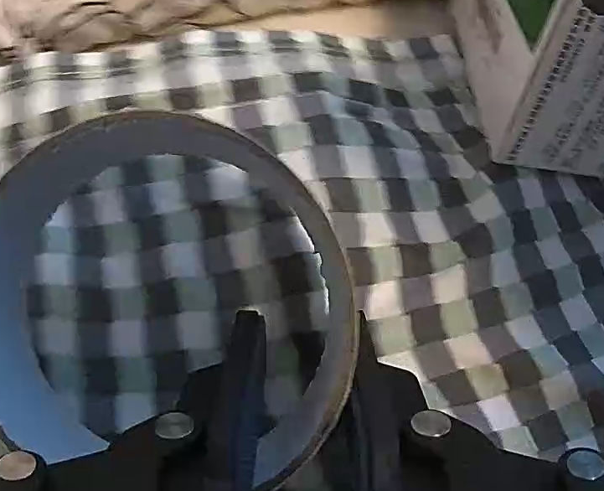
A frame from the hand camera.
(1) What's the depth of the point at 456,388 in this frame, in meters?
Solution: 0.122 m.
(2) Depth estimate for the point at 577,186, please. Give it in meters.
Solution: 0.153 m from the camera.
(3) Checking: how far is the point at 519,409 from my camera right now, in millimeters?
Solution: About 120 mm from the camera.
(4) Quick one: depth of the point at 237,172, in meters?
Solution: The depth is 0.143 m.
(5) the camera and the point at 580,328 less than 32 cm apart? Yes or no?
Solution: Yes.
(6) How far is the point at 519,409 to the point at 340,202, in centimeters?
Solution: Estimated: 7.4 cm.
